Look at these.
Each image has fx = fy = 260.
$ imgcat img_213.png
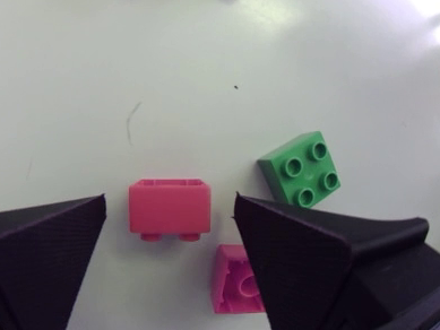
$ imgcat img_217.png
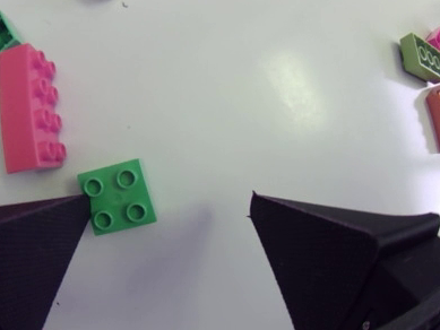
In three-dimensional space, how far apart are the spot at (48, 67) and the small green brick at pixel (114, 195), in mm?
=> ~78 millimetres
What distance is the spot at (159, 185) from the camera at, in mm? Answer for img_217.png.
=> About 134 millimetres from the camera.
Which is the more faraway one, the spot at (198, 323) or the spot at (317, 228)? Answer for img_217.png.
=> Farther: the spot at (198, 323)
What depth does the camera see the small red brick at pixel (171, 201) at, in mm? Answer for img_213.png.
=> Looks like 102 millimetres.
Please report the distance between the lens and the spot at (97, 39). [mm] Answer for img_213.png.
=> Estimated at 117 millimetres.
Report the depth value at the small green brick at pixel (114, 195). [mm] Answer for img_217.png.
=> 110 millimetres or so.
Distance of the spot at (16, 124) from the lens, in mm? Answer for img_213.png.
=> Close to 109 millimetres.
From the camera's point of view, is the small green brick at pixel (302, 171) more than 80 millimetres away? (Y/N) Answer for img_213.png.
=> Y.
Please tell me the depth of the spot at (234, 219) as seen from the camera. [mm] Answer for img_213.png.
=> Estimated at 122 millimetres.
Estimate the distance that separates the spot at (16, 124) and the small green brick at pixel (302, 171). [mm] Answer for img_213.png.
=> The distance is about 153 millimetres.
